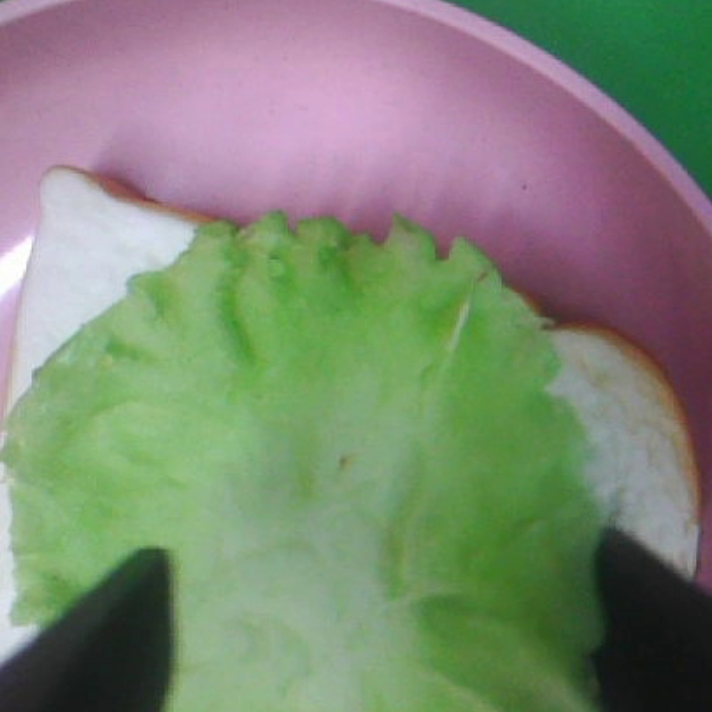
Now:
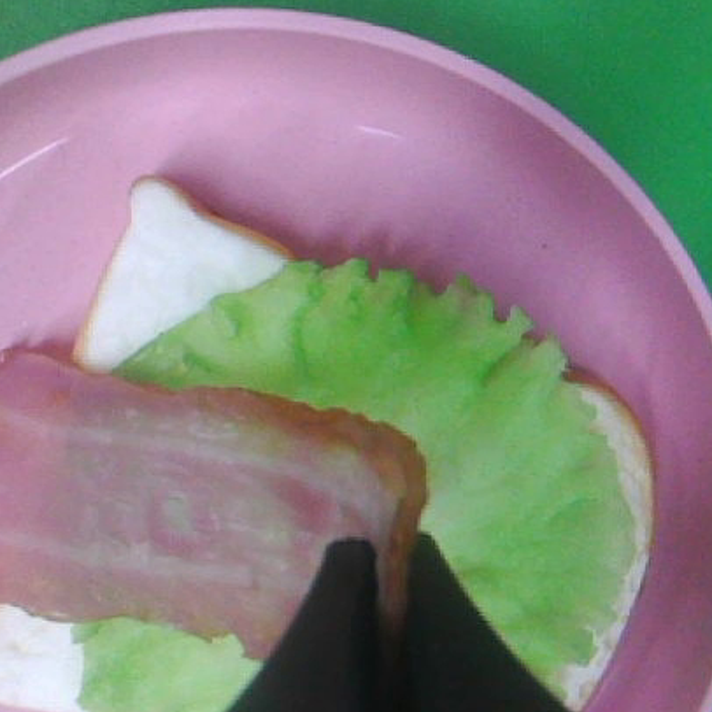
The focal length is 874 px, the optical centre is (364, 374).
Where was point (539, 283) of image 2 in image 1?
[499, 222]
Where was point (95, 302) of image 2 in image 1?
[19, 301]
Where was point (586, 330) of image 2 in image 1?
[562, 266]
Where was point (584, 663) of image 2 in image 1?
hidden
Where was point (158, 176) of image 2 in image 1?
[77, 170]
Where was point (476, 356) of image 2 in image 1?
[421, 303]
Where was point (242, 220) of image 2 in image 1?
[172, 203]
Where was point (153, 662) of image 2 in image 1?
hidden
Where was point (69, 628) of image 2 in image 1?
hidden
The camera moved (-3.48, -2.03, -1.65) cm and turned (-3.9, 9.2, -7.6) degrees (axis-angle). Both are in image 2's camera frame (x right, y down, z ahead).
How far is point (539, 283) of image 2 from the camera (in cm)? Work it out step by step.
Match in image 1: (499, 222)
Lens distortion: small
With the camera's turn undone = (499, 222) rotated by (3.9, -9.2, 7.6) degrees = (382, 172)
Disparity in x = 382 - 539 = -157 px
Pixels from centre = 382 - 364 = 18 px
Depth = (focal length × move right - pixels from centre × move ahead) / disparity = (874 × (-3.48) - 18 × (-1.65)) / (-157) = (-3041.52 - (-29.7)) / (-157) = -3011.82 / (-157) = 19.2 cm
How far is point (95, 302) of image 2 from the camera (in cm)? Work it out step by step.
Match in image 1: (19, 301)
Lens distortion: small
With the camera's turn undone = (19, 301) rotated by (3.9, -9.2, 7.6) degrees = (-142, 173)
Disparity in x = -142 - 95 = -237 px
Pixels from centre = -142 - 364 = -506 px
Depth = (focal length × move right - pixels from centre × move ahead) / disparity = (874 × (-3.48) - (-506) × (-1.65)) / (-237) = (-3041.52 - 834.9) / (-237) = -3876.42 / (-237) = 16.4 cm
